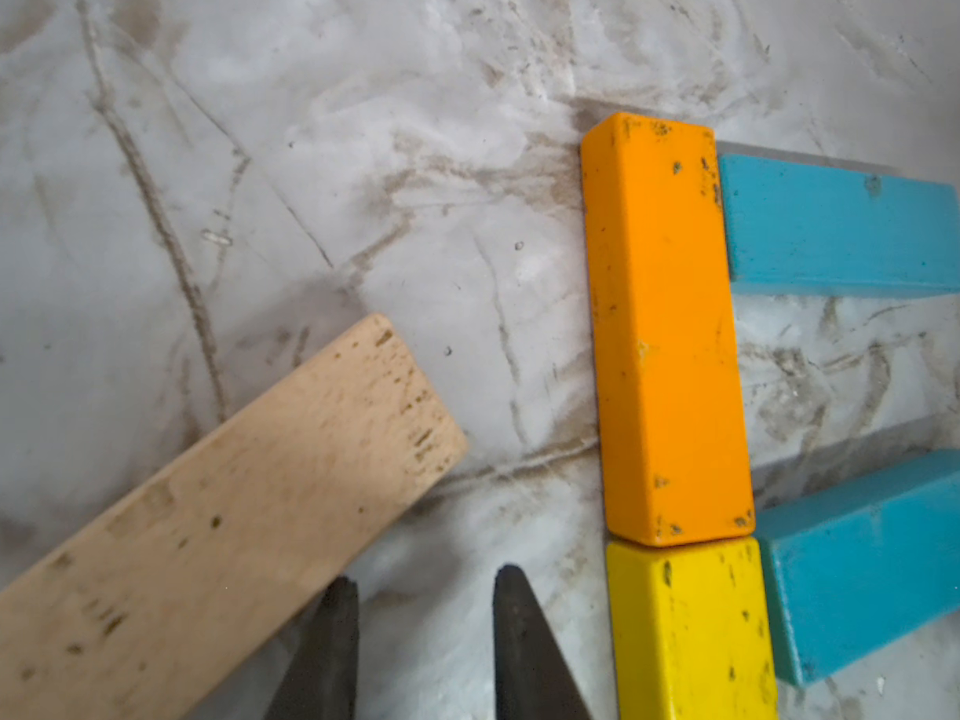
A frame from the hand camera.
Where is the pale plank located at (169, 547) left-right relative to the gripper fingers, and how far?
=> left 3.6 cm
